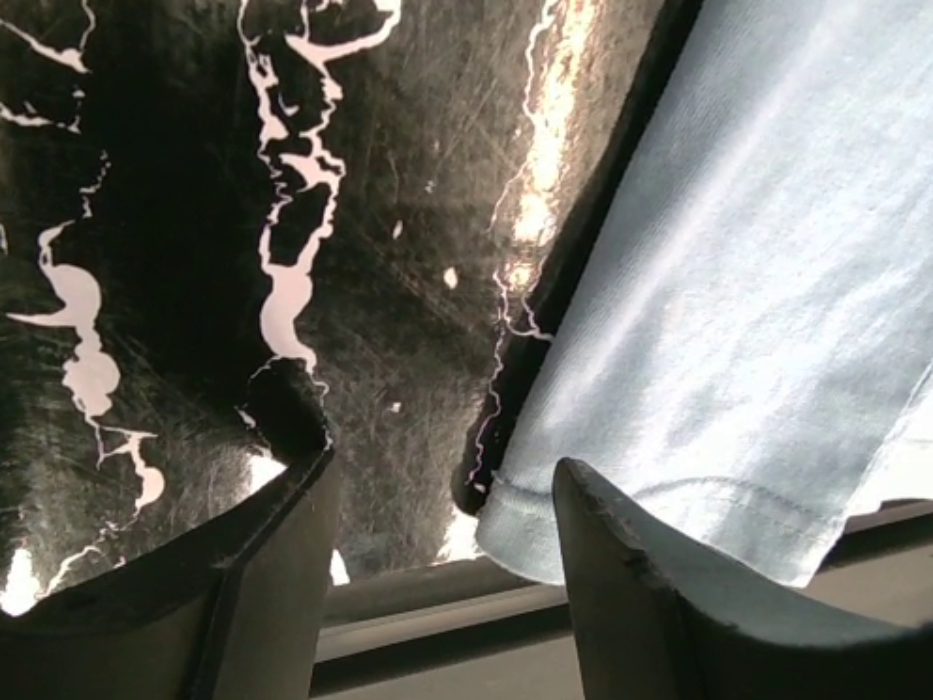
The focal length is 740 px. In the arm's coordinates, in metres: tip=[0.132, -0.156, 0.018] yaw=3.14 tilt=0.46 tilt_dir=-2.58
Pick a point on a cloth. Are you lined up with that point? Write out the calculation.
Cloth: pixel (838, 175)
Spot straight below the gripper: (423, 438)
Error right in the image ≈ 0.091 m
Error up in the image ≈ 0.048 m
Image right, in the arm's axes = (cos(yaw), sin(yaw)) = (cos(3.14), sin(3.14)) = (-1.000, 0.002)
Image up, in the arm's axes = (-sin(yaw), cos(yaw)) = (-0.002, -1.000)
Move = error right × image right + error up × image up = 0.091 × (-1.000, 0.002) + 0.048 × (-0.002, -1.000) = (-0.091, -0.048) m
Target = tip + move = (0.132, -0.156) + (-0.091, -0.048) = (0.041, -0.204) m
Length of the move = √((-0.091)² + (-0.048)²) = 0.103 m
Lined up (within 0.02 m)? 0.103 ≥ 0.02, so no
